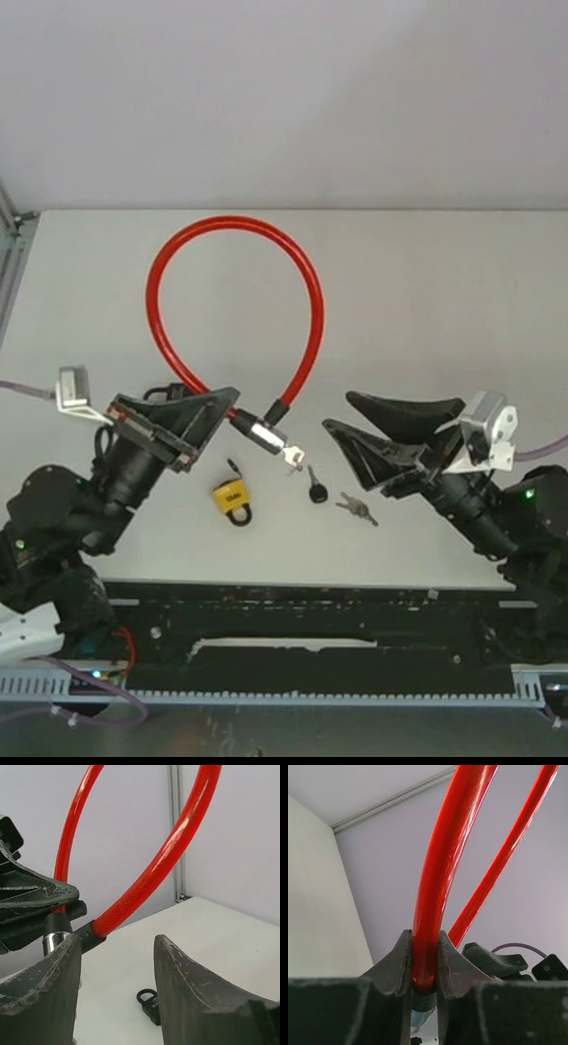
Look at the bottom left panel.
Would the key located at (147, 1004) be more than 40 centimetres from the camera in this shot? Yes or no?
Yes.
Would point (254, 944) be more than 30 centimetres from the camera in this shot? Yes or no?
Yes.
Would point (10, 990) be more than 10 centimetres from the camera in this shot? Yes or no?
No.
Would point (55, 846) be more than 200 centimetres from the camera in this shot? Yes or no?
No.
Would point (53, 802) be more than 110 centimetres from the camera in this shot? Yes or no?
No.
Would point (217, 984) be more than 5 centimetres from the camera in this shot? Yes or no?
Yes.
